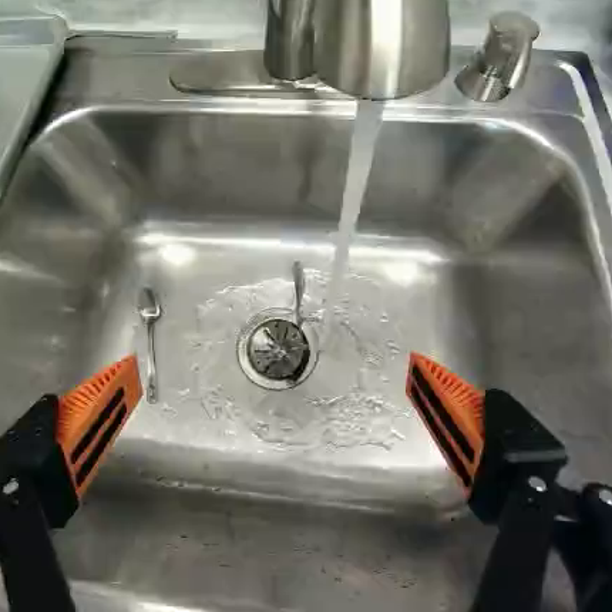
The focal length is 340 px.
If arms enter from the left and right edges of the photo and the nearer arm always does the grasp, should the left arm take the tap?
no
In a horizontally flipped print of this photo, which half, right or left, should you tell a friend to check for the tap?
left
